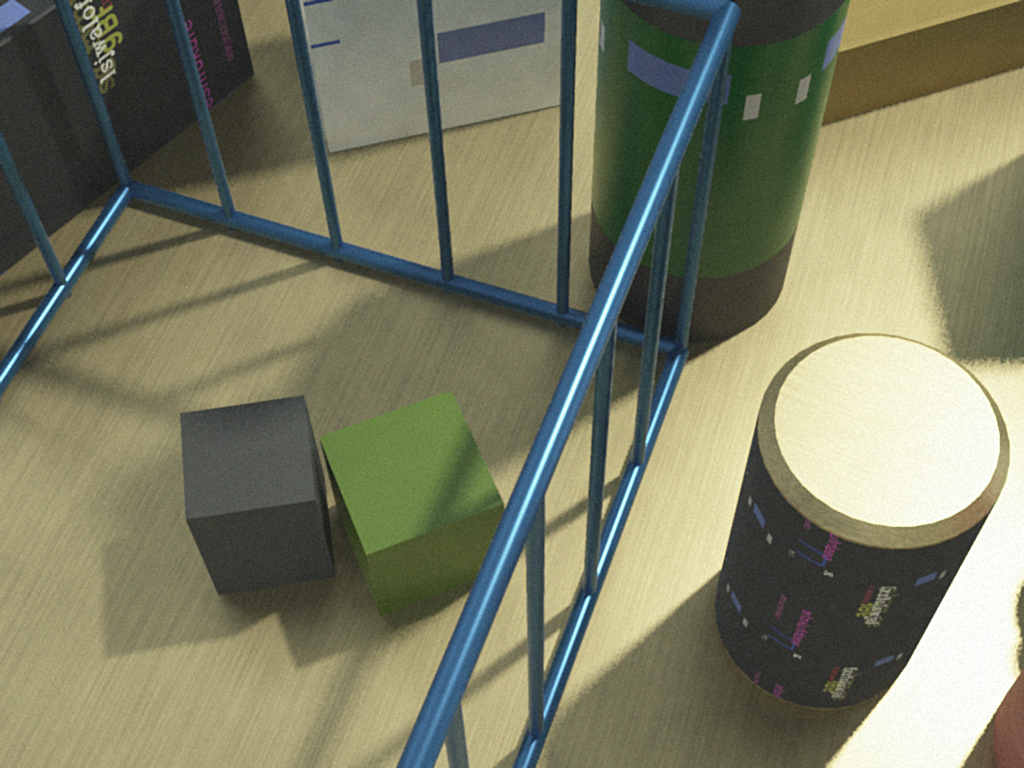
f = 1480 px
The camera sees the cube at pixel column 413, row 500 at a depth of 463mm.
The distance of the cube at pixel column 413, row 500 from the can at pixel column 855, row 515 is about 148mm.
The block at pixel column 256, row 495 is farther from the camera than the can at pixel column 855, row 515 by 82mm.
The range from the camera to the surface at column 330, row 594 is 496mm.
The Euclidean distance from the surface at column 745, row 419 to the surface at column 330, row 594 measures 160mm.
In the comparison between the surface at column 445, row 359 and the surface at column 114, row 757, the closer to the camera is the surface at column 114, row 757.
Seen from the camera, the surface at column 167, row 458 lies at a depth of 526mm.
